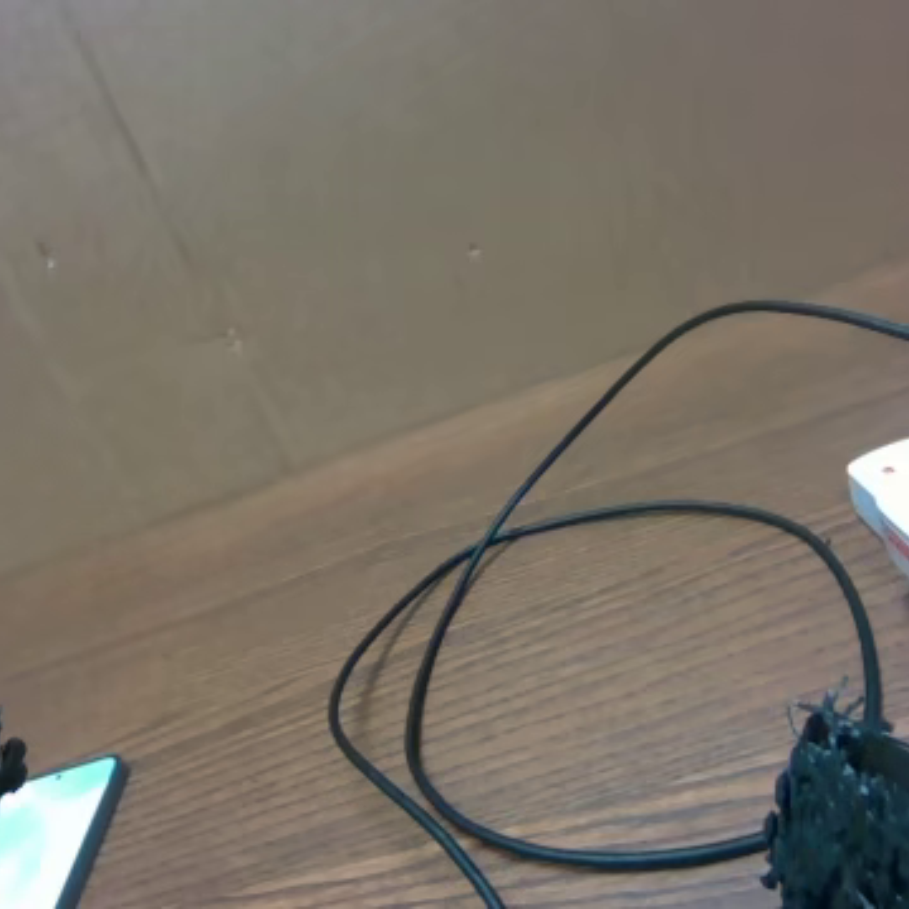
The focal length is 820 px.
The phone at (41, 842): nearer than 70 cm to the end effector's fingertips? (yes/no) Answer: yes
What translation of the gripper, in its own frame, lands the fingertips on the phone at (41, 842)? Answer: left: 16.8 cm, down: 25.5 cm and forward: 19.8 cm
